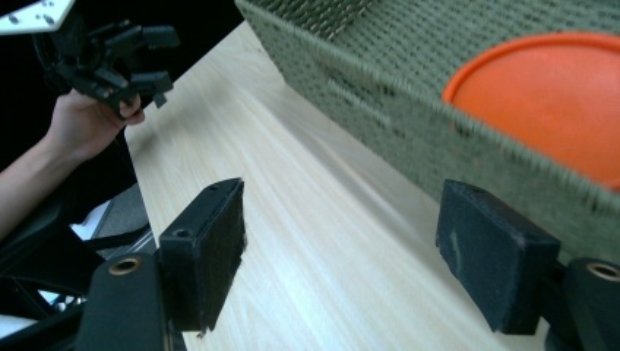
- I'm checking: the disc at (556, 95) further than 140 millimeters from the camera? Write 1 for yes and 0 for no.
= 1
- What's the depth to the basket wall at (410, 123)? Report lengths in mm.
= 191
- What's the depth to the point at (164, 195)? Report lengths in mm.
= 417
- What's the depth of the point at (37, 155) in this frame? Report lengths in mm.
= 423
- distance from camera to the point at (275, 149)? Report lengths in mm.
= 366
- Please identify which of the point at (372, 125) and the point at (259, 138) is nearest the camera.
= point at (372, 125)
